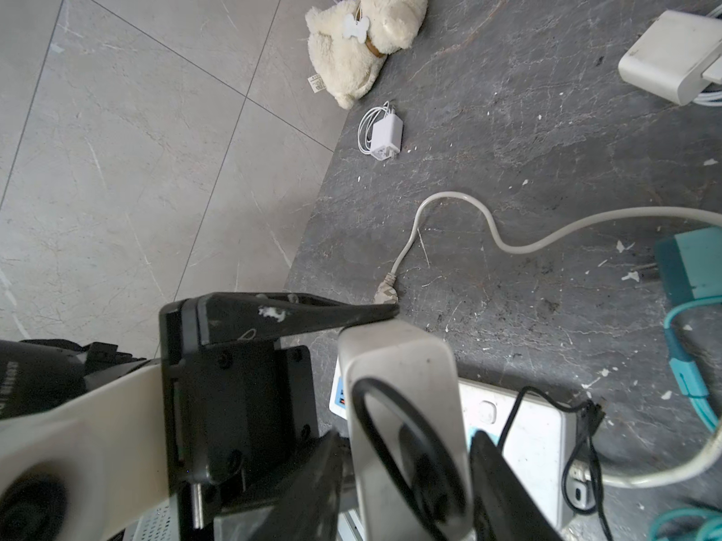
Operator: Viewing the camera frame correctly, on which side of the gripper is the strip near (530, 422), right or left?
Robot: Right.
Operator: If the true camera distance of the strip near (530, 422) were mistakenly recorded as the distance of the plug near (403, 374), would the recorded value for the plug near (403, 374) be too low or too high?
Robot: Too high.
